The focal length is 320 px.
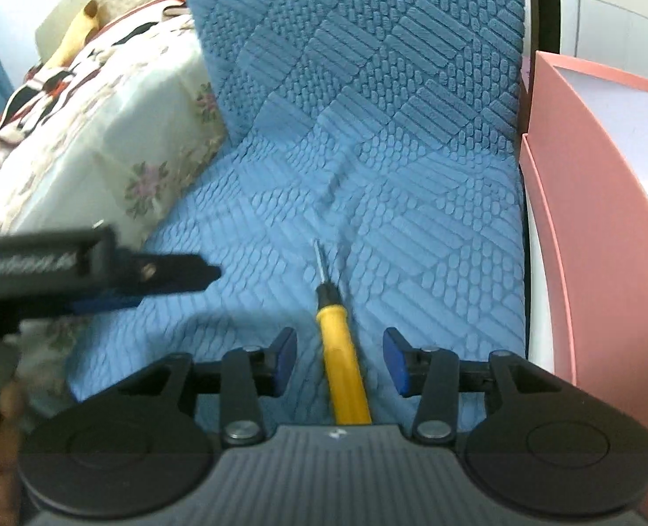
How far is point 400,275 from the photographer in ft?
0.810

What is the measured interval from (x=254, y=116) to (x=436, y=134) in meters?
0.229

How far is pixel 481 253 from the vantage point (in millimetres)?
241

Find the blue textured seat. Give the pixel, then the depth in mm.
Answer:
(422,231), 268 mm

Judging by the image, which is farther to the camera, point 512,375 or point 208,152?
point 208,152

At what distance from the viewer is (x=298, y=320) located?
0.240 meters

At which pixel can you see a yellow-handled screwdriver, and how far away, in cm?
(334, 327), 20.7 cm

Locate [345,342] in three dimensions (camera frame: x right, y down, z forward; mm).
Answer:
(13, 50, 199)

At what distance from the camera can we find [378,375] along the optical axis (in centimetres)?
20.1

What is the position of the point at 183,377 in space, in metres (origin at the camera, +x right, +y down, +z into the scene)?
(-0.037, 0.030, 0.076)

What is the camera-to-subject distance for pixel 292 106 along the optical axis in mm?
363

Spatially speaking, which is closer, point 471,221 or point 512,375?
point 512,375

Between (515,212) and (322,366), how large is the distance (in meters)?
0.218

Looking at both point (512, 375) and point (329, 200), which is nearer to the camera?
point (512, 375)

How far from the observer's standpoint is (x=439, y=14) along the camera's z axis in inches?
8.70

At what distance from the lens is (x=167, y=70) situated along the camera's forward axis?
338mm

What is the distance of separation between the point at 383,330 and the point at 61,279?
194 millimetres

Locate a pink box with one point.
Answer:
(598, 249)

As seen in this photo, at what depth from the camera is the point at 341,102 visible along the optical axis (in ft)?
1.110

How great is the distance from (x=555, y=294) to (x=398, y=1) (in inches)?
11.14
